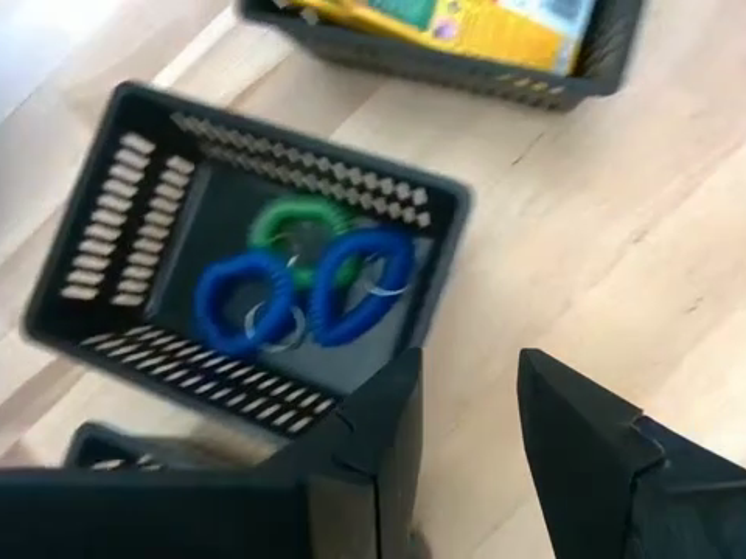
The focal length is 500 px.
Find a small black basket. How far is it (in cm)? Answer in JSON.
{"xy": [188, 165], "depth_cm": 24.4}
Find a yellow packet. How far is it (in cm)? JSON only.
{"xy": [516, 31], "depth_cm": 21.6}
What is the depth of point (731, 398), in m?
0.212
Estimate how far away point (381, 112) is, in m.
0.246
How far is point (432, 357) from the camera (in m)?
0.230
